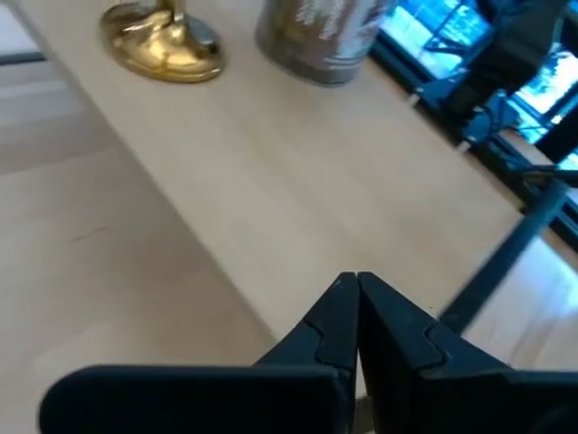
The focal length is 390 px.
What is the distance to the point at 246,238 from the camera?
0.17 metres

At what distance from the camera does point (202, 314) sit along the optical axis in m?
0.30

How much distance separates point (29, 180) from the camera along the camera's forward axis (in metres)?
0.32

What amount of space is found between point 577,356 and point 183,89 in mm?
481

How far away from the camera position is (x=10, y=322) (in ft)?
0.83

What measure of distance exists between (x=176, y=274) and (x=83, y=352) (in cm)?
8.0

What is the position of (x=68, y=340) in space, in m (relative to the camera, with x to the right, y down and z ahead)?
(-0.141, 0.079, 0.258)

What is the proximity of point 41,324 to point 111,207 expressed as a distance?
0.10 m

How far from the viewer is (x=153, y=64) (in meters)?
0.21

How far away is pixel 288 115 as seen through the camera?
0.765ft

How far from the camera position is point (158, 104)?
0.20 meters

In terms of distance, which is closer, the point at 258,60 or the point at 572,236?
the point at 258,60

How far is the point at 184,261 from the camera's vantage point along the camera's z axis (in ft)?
1.04

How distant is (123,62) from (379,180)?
15.2 centimetres

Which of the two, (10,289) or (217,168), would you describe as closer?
(217,168)

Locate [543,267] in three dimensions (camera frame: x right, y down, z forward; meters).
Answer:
(0.331, 0.065, 0.479)

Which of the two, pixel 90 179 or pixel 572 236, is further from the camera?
pixel 572 236
